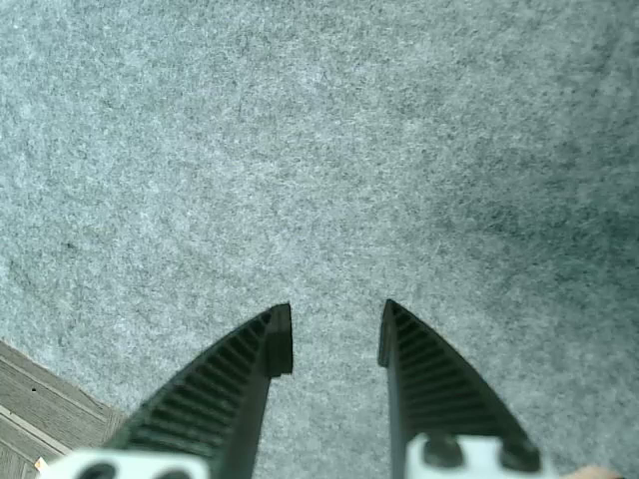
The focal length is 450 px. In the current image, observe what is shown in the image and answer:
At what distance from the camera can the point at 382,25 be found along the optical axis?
18.8cm

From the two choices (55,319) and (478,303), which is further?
(55,319)

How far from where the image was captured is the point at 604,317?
0.562 ft

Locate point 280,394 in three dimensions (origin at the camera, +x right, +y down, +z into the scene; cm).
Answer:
(-1.8, 7.5, 22.0)

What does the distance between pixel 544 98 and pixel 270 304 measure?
0.477ft

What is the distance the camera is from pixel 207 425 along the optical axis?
3.39 inches

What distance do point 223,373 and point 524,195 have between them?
0.443ft

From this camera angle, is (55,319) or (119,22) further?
(55,319)

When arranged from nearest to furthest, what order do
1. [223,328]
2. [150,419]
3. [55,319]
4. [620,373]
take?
[150,419] → [620,373] → [223,328] → [55,319]

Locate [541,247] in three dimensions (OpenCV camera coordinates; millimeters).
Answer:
(87, 3, 176)

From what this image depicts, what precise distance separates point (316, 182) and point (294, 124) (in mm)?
28

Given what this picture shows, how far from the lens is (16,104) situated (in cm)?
25.5

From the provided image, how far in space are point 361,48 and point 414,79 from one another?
27 mm

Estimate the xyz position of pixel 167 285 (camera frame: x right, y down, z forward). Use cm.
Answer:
(-7.8, 2.4, 23.4)

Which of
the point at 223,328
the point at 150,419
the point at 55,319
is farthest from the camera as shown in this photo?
the point at 55,319

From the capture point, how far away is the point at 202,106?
218 mm

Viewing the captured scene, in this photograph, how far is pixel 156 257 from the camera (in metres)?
0.235

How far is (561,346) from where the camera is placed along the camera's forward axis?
0.177 meters

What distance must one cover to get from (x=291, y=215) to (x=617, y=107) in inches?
5.29

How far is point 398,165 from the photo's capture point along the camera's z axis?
19.0 centimetres

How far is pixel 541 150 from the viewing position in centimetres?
17.3

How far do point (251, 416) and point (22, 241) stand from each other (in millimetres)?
230

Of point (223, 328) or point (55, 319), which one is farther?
point (55, 319)
